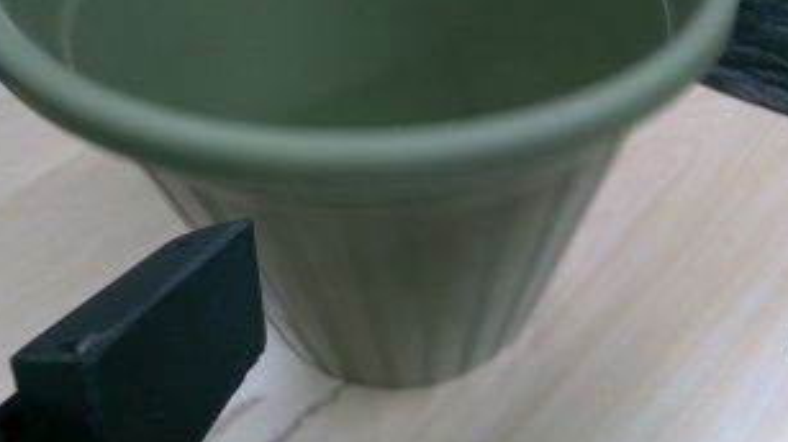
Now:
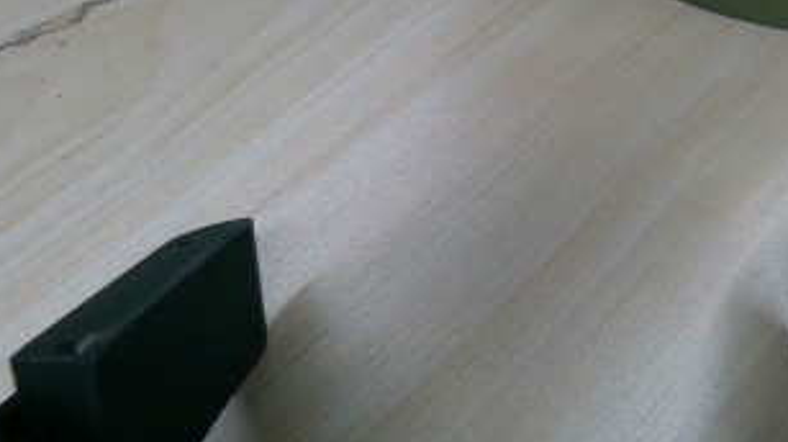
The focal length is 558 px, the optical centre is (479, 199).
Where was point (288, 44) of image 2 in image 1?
[437, 417]
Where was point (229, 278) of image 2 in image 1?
on the gripper
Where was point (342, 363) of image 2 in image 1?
out of view
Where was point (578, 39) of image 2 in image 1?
[571, 415]
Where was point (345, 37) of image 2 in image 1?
[463, 413]
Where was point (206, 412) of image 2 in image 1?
on the gripper
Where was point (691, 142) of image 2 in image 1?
out of view
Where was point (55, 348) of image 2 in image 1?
on the gripper
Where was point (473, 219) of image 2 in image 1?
out of view
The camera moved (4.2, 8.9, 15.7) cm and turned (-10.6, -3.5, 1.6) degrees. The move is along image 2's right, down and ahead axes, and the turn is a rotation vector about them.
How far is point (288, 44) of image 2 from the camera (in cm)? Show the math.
Same point in image 1: (437, 417)
Lens distortion: small
With the camera's turn undone = (437, 417) rotated by (10.6, 3.5, -1.6) degrees = (477, 305)
Disparity in y = 305 - 44 = 261 px
Pixels from centre = 305 - 199 = 106 px
Depth = (focal length · move down - pixels from centre · move ahead) / disparity = (558 · 8.9 - 106 · 15.7) / 261 = (4966.2 - 1664.2) / 261 = 3302 / 261 = 12.7 cm
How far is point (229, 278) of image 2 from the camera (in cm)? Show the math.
Same point in image 1: it moves with the camera, so can't triangulate
Estimated depth ≈ 7.4 cm
